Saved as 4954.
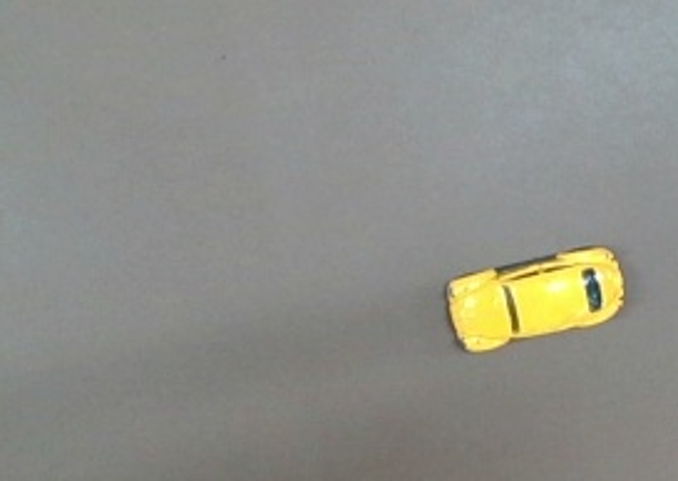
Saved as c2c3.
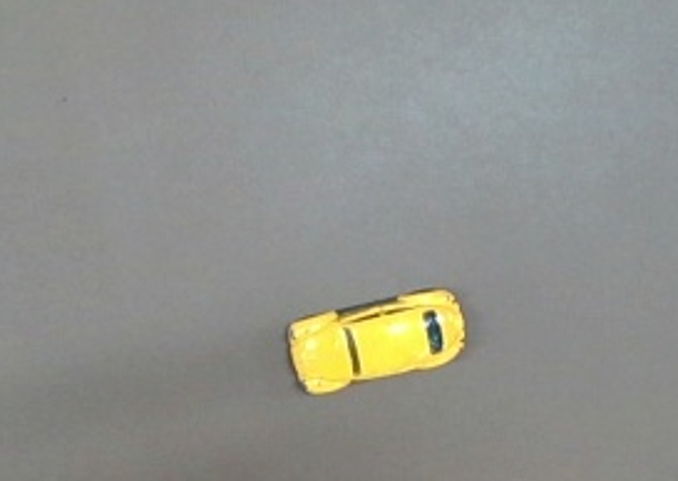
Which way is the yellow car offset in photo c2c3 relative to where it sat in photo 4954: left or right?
Left.
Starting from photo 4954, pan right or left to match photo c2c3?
Right.
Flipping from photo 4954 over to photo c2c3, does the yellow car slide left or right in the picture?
Left.
